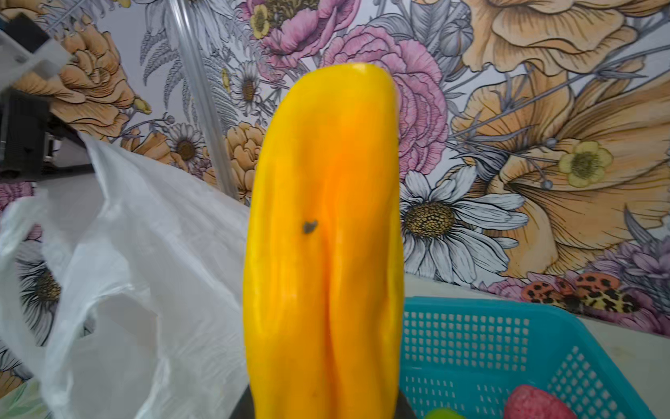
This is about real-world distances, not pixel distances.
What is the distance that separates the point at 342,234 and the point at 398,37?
53.5 centimetres

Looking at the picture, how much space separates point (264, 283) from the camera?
6.1 centimetres

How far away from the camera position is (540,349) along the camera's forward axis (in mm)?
387

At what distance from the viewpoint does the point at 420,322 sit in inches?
16.65

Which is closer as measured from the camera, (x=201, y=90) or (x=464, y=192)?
(x=464, y=192)

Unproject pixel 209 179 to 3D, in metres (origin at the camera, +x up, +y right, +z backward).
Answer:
(0.088, -0.399, -0.835)

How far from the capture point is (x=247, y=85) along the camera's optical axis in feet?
2.332

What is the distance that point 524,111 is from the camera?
0.443m

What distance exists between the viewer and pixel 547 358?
0.384 meters

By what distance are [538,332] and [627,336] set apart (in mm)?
193

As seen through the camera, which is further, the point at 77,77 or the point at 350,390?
the point at 77,77

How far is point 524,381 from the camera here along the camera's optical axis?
400 millimetres

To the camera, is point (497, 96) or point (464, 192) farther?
point (464, 192)

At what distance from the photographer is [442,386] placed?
1.341 ft

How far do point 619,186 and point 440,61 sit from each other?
0.321 m

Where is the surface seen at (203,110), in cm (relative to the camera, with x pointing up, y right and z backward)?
(27.0, -38.8, -77.6)

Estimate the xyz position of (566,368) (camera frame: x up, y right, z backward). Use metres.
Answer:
(-0.187, 0.293, -0.353)

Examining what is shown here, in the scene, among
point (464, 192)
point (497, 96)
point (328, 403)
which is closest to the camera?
point (328, 403)

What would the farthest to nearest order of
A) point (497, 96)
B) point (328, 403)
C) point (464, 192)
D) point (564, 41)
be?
point (464, 192), point (497, 96), point (564, 41), point (328, 403)

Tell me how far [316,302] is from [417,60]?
531 millimetres

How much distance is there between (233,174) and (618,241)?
2.988ft

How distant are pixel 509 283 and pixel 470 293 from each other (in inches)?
2.87

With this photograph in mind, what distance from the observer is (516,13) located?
406 millimetres
